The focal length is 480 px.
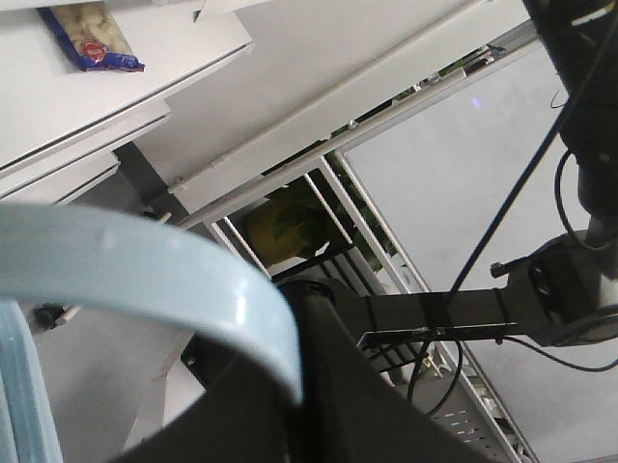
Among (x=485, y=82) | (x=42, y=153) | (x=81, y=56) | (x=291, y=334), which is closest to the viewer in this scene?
(x=291, y=334)

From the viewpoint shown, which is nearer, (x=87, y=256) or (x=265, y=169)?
(x=87, y=256)

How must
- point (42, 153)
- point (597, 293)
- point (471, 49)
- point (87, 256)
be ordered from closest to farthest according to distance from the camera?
point (87, 256)
point (597, 293)
point (42, 153)
point (471, 49)

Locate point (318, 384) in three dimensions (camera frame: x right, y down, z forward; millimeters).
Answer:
(3, 29, 81)

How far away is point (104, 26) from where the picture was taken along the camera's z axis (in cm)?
66.5

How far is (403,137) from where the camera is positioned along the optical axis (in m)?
1.102

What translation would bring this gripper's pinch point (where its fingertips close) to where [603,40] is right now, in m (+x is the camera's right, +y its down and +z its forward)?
(0.166, -0.125, 0.140)

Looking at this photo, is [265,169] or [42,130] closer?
[42,130]

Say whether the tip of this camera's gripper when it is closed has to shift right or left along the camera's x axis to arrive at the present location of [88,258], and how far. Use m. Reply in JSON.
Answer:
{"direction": "left", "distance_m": 0.029}

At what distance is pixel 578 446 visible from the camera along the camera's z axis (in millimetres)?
1403

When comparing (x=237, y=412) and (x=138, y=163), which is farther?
(x=138, y=163)

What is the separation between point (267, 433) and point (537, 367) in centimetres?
146.0

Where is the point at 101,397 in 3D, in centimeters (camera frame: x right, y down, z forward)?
(-51.2, 48.1, 125.7)

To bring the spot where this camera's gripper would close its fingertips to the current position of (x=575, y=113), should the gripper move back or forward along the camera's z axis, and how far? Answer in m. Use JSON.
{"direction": "forward", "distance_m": 0.173}

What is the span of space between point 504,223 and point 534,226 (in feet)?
0.253

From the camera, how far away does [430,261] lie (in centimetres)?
122.4

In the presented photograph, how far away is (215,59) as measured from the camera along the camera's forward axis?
0.989m

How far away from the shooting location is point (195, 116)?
1568mm

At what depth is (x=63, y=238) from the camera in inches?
2.62

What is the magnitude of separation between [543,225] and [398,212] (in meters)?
0.328

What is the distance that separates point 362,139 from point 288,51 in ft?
1.418

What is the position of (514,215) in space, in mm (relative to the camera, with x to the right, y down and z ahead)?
(510, 4, 1135)

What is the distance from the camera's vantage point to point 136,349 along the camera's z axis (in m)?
1.409

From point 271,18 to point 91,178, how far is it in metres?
0.678

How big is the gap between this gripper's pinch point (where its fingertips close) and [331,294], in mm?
383

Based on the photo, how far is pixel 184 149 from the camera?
1.641 metres

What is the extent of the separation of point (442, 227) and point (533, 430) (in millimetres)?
727
